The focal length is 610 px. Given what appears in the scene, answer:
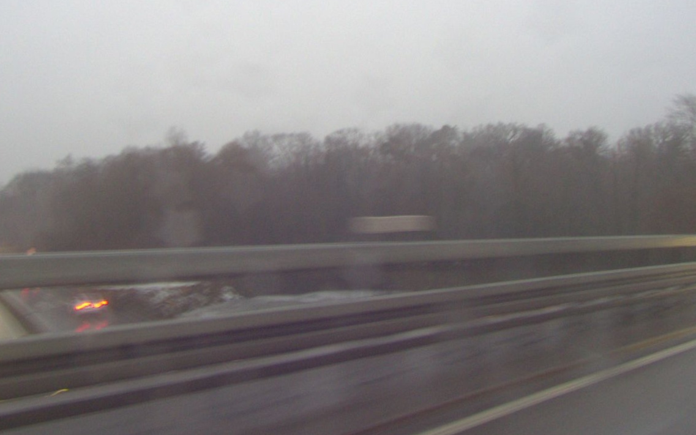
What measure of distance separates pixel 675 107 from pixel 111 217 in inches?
1278

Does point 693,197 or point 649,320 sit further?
point 693,197

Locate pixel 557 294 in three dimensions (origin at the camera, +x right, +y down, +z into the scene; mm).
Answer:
(2249, 810, 6906)

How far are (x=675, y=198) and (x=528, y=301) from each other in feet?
68.0

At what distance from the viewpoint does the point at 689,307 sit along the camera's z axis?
34.0 ft

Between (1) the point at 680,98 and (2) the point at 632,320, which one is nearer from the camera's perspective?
(2) the point at 632,320

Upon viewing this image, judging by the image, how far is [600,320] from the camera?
8635 mm

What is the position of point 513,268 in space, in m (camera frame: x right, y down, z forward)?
(2.29, 0.70, 8.88)

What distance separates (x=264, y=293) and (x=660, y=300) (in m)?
7.40

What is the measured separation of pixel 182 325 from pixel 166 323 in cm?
114

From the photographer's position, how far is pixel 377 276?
564 centimetres

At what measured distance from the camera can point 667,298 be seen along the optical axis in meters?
11.3

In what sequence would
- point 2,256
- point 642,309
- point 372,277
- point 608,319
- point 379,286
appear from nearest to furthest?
point 2,256 → point 372,277 → point 379,286 → point 608,319 → point 642,309

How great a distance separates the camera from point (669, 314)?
9.62 meters

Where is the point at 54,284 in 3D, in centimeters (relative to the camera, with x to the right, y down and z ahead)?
(-170, 37, 337)

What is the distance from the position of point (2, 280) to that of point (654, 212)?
26418 millimetres

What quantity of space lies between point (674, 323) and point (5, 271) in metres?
8.32

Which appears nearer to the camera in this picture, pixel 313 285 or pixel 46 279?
pixel 46 279

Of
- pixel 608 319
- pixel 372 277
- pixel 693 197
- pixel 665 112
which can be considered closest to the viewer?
pixel 372 277

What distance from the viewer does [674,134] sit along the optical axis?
30.9 metres

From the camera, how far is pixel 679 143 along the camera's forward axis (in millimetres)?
31041

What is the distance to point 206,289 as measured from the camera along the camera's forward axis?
534cm

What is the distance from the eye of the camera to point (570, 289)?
282 inches
